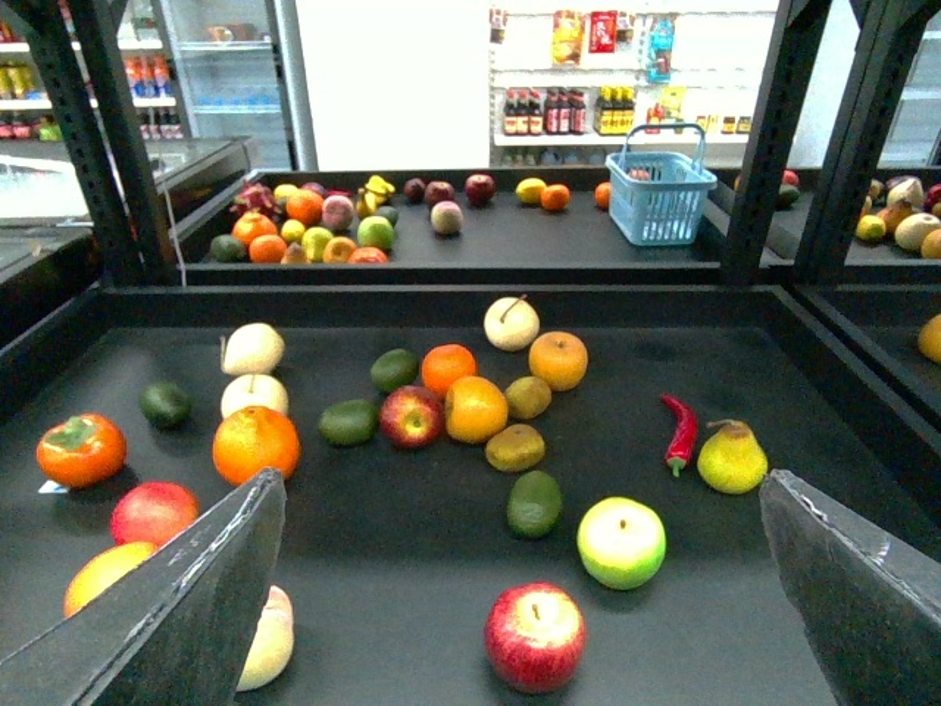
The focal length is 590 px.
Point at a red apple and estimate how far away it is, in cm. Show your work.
Location: (537, 637)
Edge pixels: (484, 638), (585, 638)
Span in the image = 585 - 484 = 101 px
Actual span ≈ 8.1 cm
Distance from the camera = focal length × actual span / span in the image = 590 × 8.1 / 101 = 47.3 cm
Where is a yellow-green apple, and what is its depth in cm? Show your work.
Location: (621, 543)
Edge pixels: (579, 522), (662, 564)
Span in the image = √((662 - 579)² + (564 - 522)²) = 93 px
Actual span ≈ 8.4 cm
Distance from the camera = focal length × actual span / span in the image = 590 × 8.4 / 93 = 53.3 cm
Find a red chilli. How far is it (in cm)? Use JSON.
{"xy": [680, 430], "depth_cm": 74.8}
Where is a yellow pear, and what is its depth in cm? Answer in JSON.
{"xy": [731, 458], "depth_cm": 65.3}
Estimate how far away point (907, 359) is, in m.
0.925
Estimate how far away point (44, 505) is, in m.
0.666
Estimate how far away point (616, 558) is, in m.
0.539
